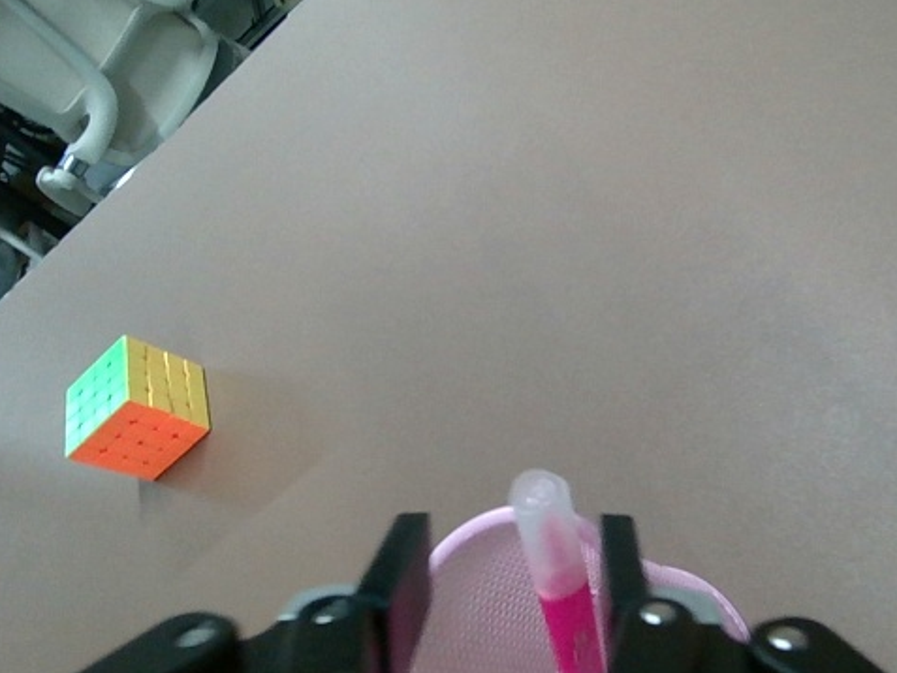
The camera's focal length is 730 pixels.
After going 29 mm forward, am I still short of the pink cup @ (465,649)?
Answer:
yes
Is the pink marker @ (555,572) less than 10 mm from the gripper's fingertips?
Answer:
no
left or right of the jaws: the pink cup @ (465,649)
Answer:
To reach the pink cup @ (465,649), the hand has to go left.
